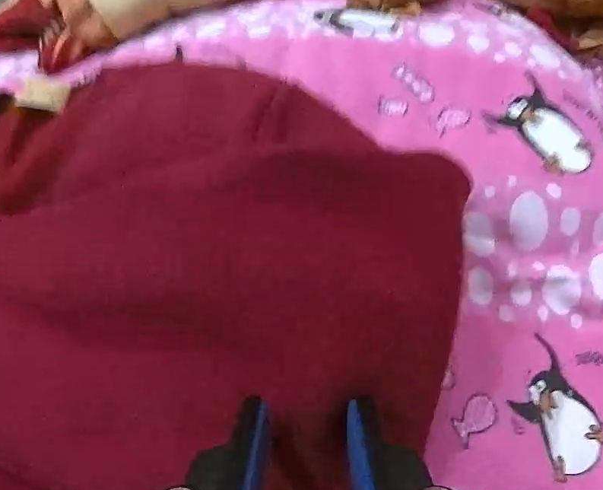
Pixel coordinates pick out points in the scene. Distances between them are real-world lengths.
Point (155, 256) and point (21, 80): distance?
I'd say 0.243 m.
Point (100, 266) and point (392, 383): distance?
I'd say 0.110 m.
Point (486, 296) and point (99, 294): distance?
I'd say 0.150 m.
